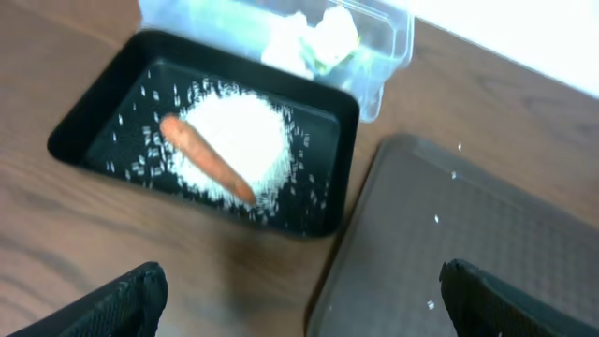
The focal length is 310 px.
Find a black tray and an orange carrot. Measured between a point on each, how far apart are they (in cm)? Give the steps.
Black tray: pixel (161, 61), depth ≈ 37.9 cm
Orange carrot: pixel (178, 131), depth ≈ 30.7 cm
Offset across the image ≈ 10.9 cm
Depth offset = 37.9 - 30.7 = 7.2 cm
Straight-line distance = sqrt(offset across the image^2 + depth offset^2) = sqrt(10.9^2 + 7.2^2) = 13.1 cm
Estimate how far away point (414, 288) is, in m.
0.311
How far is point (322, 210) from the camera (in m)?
0.330
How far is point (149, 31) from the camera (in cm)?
34.7
